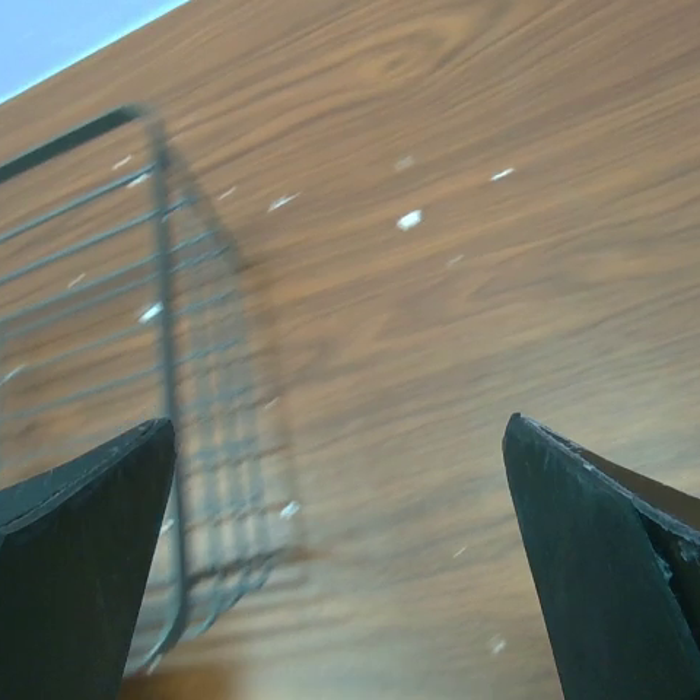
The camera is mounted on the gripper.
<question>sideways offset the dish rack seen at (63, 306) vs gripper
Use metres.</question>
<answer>Left by 0.205 metres.</answer>
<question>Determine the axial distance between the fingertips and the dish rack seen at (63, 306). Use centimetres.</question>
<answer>21.7 centimetres.</answer>
